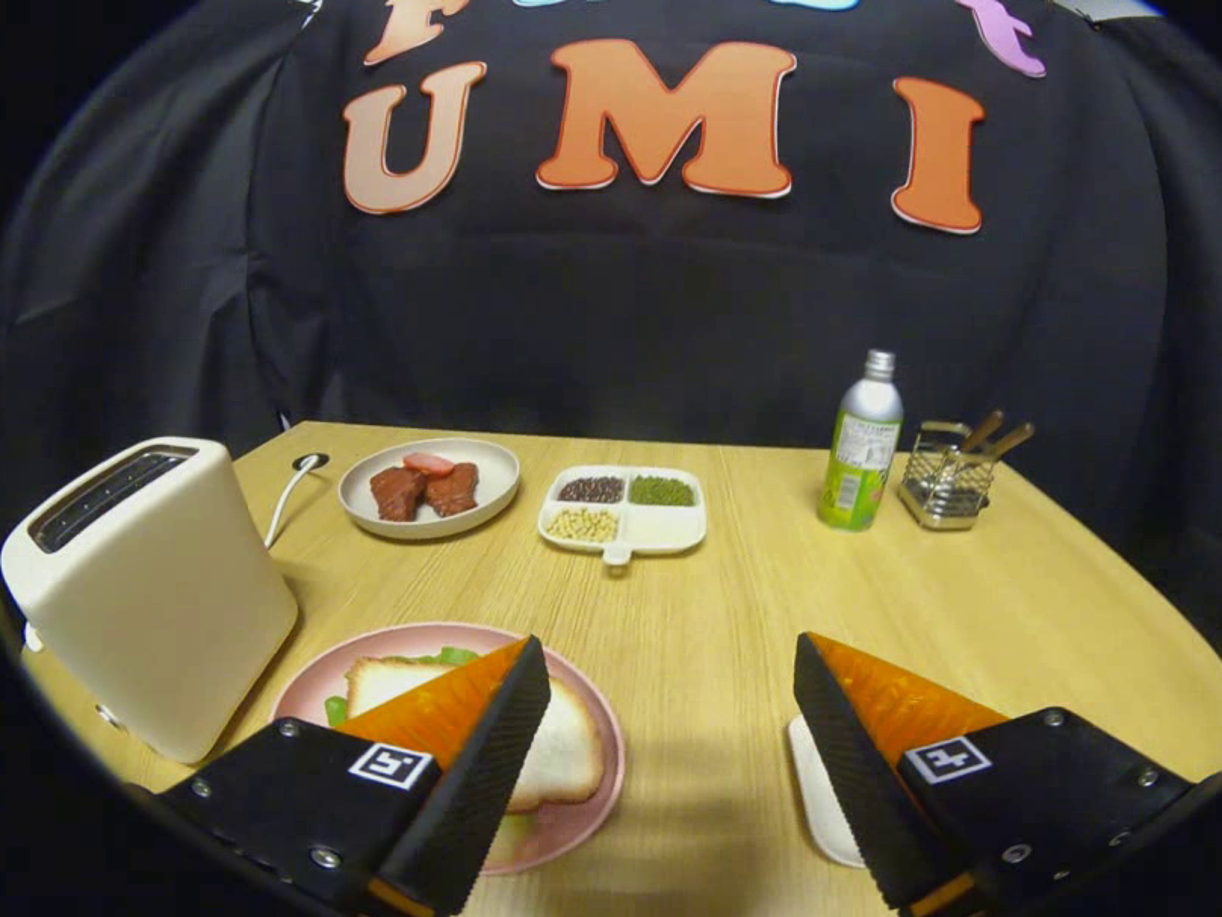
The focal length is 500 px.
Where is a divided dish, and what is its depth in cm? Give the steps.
Position in the image: (620, 506)
Endpoints: (539, 515), (708, 515)
Size in the image = 708 - 539 = 169 px
Physical size ~ 17.0 cm
Distance = focal length * physical size / size in the image = 500 * 17.0 / 169 = 50.3 cm
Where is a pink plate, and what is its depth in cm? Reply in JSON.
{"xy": [601, 704], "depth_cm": 23.5}
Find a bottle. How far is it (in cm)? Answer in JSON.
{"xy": [862, 445], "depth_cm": 45.1}
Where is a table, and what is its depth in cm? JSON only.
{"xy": [750, 607], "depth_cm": 37.7}
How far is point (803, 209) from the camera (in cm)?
62.6
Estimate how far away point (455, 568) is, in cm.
39.4
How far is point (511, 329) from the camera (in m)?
0.740
